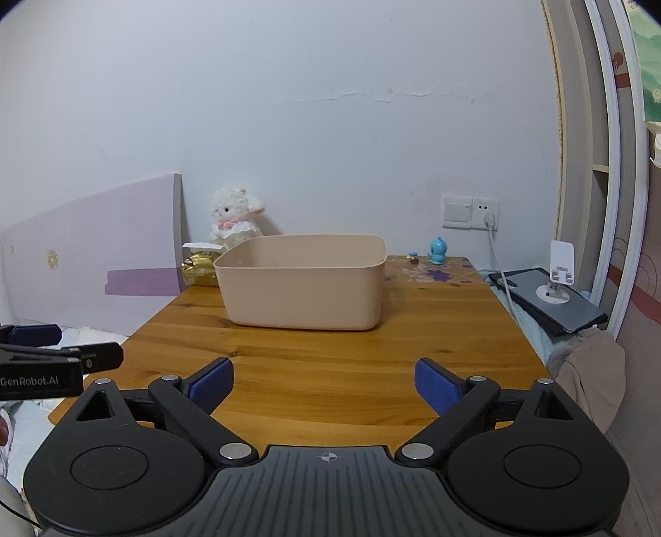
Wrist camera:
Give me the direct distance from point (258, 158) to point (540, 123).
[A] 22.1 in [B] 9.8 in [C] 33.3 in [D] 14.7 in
[C] 33.3 in
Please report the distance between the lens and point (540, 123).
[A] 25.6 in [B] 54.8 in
[A] 25.6 in
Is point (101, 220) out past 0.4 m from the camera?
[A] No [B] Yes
[B] Yes
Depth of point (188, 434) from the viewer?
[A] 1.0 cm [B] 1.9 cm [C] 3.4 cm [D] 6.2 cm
[D] 6.2 cm
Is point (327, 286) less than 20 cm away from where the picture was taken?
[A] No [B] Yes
[A] No
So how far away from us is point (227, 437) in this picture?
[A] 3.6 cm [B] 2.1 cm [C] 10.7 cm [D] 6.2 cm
[D] 6.2 cm
